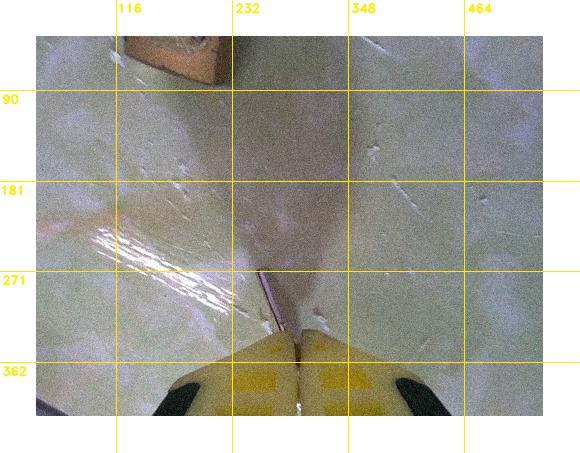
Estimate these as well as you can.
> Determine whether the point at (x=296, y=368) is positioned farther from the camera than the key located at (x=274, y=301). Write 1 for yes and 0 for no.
0
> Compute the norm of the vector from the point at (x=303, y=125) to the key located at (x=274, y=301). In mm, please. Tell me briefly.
Just about 57 mm.
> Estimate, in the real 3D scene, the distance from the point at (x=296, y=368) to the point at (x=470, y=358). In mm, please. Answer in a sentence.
The distance is about 65 mm.
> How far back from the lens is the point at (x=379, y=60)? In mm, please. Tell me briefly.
Depth: 94 mm.
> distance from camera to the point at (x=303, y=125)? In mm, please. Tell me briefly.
About 97 mm.
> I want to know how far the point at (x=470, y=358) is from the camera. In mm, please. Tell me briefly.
Around 99 mm.
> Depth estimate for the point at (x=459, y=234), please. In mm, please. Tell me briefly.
Roughly 96 mm from the viewpoint.
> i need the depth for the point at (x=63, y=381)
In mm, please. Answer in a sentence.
I'd say 109 mm.
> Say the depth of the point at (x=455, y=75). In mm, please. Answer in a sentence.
It's 93 mm away.
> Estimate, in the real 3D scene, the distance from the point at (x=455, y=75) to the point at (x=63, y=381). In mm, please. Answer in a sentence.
The distance is about 166 mm.
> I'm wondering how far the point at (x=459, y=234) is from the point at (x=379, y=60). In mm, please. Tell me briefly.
roughly 59 mm
